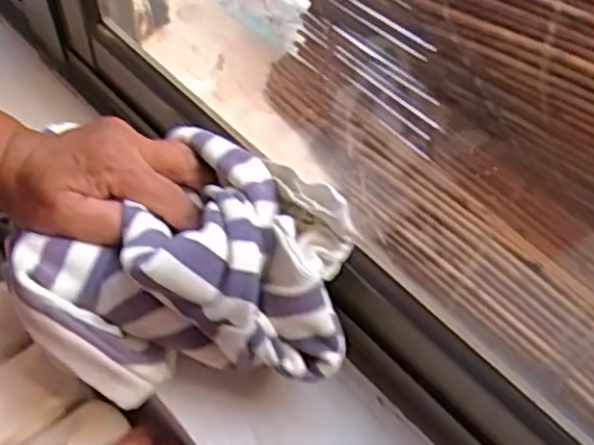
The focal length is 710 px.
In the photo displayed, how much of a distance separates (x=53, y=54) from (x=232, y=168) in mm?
261

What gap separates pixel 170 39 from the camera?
0.627 m

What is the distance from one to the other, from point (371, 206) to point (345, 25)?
0.169 m

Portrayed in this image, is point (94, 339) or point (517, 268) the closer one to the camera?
point (94, 339)

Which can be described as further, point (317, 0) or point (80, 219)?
point (317, 0)

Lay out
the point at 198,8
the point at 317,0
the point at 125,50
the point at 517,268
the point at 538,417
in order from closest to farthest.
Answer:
the point at 538,417, the point at 517,268, the point at 125,50, the point at 317,0, the point at 198,8

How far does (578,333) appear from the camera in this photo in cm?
40.4

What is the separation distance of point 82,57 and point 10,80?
0.372 ft

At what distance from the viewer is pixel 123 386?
38.7 centimetres

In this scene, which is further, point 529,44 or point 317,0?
point 317,0

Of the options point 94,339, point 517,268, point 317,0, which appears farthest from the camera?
point 317,0

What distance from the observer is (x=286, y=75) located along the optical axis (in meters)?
0.580

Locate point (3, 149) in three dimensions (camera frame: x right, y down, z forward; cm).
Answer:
(-16.8, -4.2, 40.3)

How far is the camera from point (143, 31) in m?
0.595

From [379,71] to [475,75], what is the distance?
0.133 m

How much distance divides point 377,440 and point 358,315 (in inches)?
2.76

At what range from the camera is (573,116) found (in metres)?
0.397

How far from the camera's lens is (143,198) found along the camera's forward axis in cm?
39.1

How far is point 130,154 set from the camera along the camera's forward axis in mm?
398

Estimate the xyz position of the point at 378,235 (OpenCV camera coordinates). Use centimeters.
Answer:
(5.4, 0.9, 47.6)

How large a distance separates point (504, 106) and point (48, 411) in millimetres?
346

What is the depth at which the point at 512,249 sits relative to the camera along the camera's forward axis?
0.435m

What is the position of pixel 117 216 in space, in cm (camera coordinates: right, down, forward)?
(-9.9, -0.3, 39.1)
